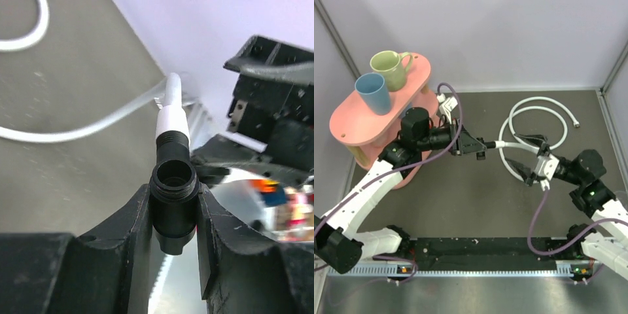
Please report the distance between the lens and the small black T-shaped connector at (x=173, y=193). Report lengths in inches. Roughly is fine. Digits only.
5
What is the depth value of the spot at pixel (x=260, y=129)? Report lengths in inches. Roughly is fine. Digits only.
10
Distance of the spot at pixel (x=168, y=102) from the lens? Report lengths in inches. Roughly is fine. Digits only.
7
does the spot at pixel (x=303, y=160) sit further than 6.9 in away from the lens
Yep
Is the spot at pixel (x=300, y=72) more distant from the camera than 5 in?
Yep
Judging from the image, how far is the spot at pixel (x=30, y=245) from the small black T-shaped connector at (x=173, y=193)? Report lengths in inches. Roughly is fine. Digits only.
3
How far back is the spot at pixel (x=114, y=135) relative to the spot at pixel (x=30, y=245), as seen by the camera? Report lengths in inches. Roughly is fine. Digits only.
20
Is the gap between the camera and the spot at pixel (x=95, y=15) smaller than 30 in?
Yep
